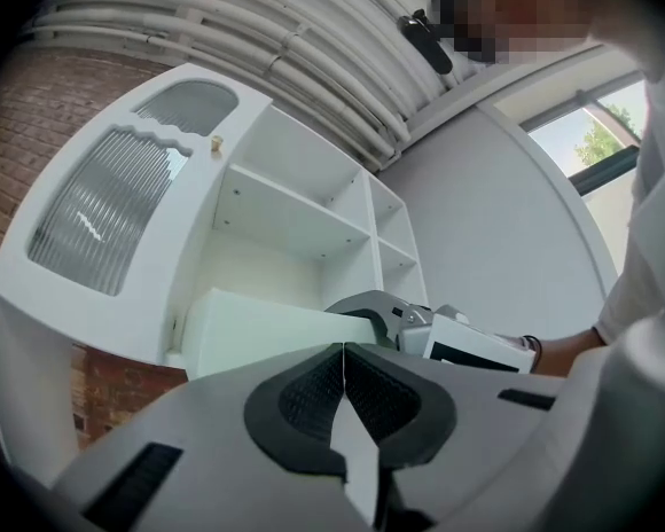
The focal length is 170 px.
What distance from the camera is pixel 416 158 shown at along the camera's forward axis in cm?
120.0

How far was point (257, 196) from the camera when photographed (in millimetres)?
339

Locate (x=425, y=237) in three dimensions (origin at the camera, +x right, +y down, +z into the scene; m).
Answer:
(0.596, -0.179, 1.007)

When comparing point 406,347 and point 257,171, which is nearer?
point 406,347

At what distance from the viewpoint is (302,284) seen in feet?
1.88

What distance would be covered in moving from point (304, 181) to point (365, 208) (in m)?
0.30

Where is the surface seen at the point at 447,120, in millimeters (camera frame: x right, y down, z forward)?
(955, -1232, 1010)

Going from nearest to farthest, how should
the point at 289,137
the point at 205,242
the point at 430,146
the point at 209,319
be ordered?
1. the point at 209,319
2. the point at 205,242
3. the point at 289,137
4. the point at 430,146

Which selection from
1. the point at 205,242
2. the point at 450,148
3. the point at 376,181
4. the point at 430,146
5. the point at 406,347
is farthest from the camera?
the point at 430,146

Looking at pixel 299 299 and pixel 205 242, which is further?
pixel 299 299

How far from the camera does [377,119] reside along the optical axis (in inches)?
44.99

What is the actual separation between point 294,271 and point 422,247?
83.7cm

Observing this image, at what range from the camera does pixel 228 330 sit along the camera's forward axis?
7.8cm

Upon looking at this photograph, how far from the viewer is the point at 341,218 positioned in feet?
1.38

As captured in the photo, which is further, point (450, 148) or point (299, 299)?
point (450, 148)

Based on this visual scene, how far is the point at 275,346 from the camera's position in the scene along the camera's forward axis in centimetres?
9.5

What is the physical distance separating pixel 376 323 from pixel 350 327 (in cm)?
3.5

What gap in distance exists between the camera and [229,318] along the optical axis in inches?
3.19

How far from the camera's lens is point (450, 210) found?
2.987ft

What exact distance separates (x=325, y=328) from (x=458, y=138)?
1598 mm

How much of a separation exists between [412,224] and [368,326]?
3.728 ft

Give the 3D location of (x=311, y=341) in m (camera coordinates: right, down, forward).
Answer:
(-0.015, 0.053, 0.116)

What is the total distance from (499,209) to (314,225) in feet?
3.28
